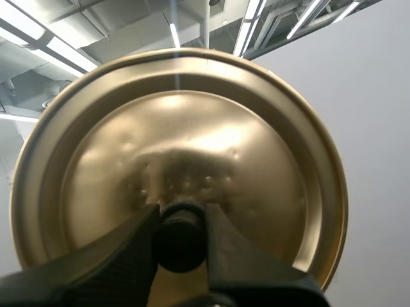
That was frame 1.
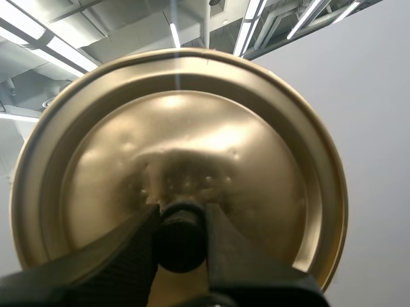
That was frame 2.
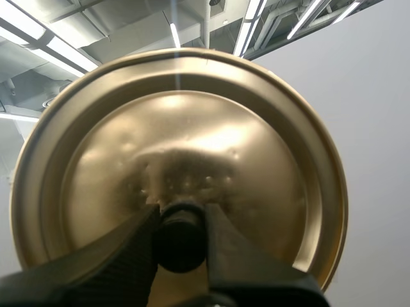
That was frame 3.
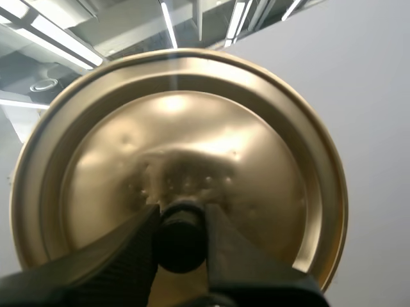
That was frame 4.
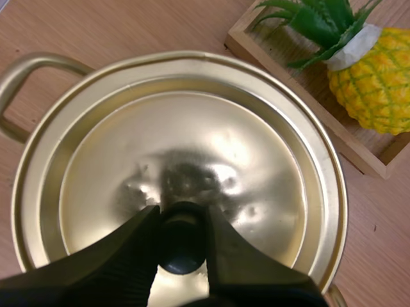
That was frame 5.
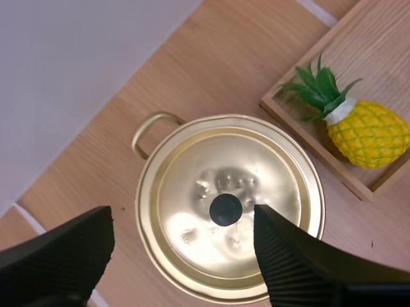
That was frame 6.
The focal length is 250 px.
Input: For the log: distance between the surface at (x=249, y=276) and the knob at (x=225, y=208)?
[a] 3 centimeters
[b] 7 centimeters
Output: [b] 7 centimeters
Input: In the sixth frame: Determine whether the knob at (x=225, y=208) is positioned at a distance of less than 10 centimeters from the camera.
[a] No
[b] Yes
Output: [a] No
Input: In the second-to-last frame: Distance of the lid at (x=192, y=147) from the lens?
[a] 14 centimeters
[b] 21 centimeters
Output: [a] 14 centimeters
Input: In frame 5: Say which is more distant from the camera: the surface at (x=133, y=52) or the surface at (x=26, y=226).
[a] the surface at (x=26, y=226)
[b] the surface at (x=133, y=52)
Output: [b] the surface at (x=133, y=52)
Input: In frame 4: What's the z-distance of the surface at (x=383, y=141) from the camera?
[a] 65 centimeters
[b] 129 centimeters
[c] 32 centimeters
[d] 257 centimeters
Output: [c] 32 centimeters
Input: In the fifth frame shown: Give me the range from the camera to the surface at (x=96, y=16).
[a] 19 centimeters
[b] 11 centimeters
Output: [a] 19 centimeters
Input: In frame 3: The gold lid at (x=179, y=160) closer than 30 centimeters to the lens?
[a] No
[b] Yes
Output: [b] Yes
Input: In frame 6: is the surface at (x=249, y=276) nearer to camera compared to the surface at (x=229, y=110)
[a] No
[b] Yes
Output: [b] Yes
